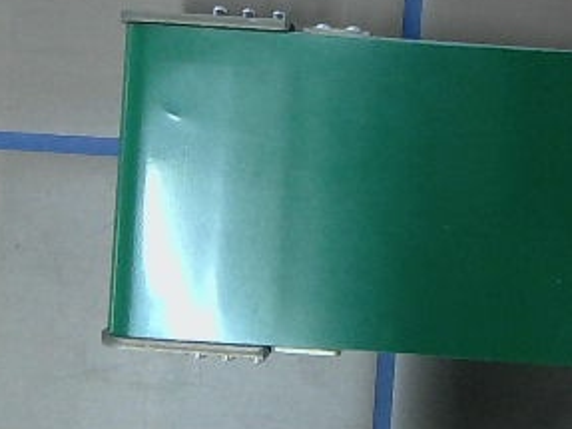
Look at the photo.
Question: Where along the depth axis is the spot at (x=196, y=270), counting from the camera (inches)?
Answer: The depth is 17.8 inches.

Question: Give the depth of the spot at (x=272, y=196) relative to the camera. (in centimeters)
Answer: The depth is 44.3 centimeters.

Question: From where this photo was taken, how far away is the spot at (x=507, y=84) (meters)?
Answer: About 0.421 meters from the camera.

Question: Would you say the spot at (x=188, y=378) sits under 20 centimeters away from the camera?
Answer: no

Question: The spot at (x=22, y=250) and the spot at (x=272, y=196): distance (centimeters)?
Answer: They're about 16.8 centimeters apart.

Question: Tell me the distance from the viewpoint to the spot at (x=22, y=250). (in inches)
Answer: Around 21.1 inches.

